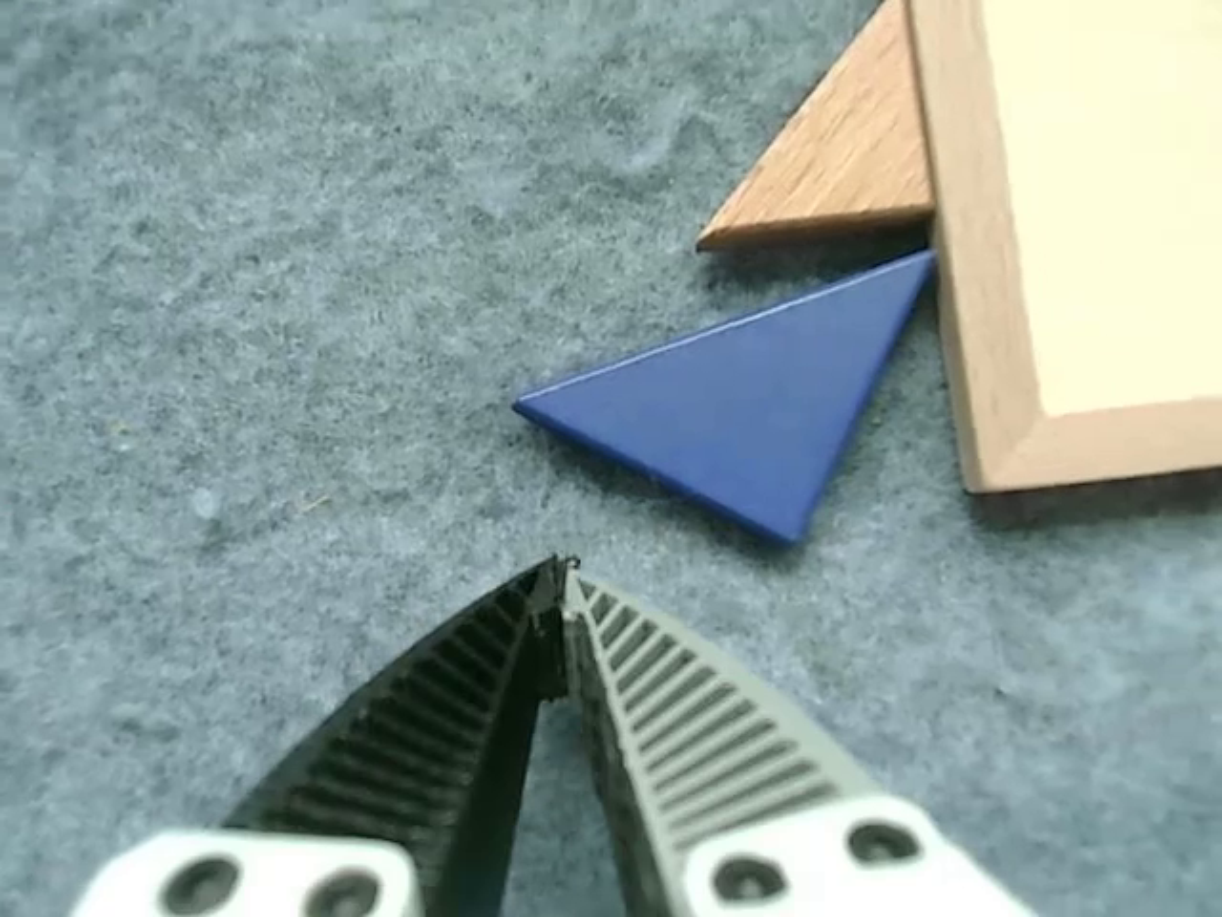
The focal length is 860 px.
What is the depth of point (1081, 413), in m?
0.12
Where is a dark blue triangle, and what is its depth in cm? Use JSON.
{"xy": [736, 409], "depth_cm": 12.5}
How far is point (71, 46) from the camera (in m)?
0.15
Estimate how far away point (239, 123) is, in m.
0.14
